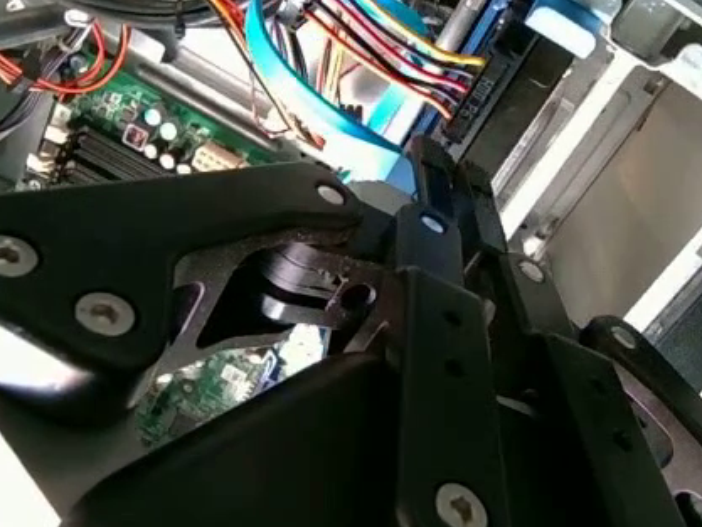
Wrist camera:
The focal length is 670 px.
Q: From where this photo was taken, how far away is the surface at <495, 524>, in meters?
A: 0.067 m.
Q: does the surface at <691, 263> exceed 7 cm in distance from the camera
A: Yes.
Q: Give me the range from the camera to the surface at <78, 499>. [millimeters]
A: 65 mm.
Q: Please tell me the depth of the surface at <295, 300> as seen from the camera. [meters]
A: 0.111 m.
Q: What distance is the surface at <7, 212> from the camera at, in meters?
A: 0.080 m.
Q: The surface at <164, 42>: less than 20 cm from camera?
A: No.
